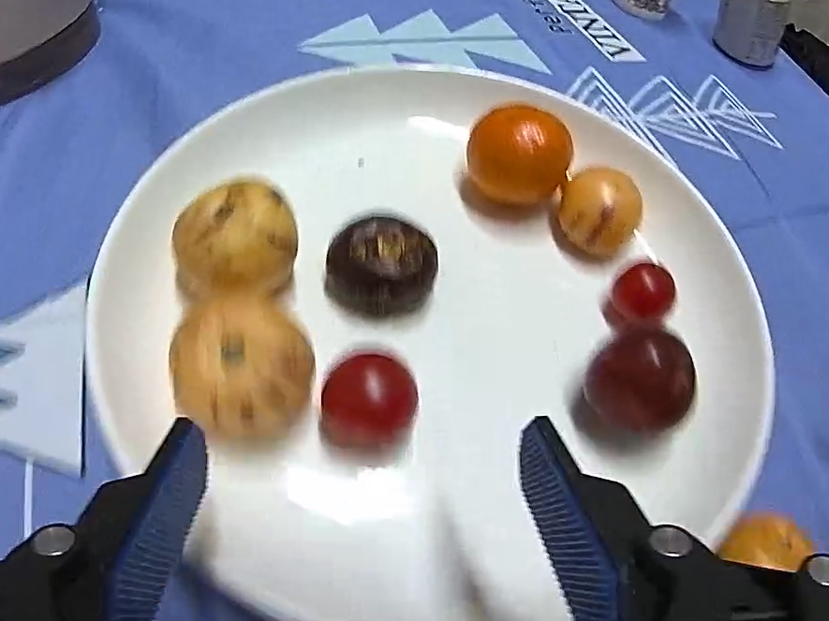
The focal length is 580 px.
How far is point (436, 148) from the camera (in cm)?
27.9
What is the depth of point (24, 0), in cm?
29.2
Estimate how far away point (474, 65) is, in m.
0.35
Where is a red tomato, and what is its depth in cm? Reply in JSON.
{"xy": [641, 294], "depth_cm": 20.5}
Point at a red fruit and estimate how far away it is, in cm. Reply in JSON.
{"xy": [370, 400], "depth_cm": 16.9}
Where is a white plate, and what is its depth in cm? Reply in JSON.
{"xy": [417, 556], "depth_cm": 16.3}
